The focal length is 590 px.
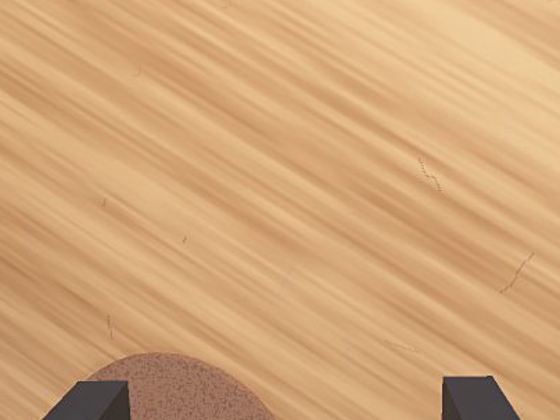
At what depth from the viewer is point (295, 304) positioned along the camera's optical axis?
0.21 meters

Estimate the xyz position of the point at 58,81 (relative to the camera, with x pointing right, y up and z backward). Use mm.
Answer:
(-79, 46, -222)

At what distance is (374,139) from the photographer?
0.19 metres

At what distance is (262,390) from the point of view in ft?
0.70

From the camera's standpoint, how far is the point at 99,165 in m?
0.22

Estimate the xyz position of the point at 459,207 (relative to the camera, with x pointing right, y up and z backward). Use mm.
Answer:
(57, 1, -184)

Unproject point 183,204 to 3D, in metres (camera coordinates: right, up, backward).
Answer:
(-0.034, 0.002, -0.214)

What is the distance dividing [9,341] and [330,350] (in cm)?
13.2

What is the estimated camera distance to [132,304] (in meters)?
0.23

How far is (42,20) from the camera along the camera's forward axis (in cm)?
22.1

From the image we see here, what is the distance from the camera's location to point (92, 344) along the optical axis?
0.765ft

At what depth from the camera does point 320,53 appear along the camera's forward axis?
0.19 meters

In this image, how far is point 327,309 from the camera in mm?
202
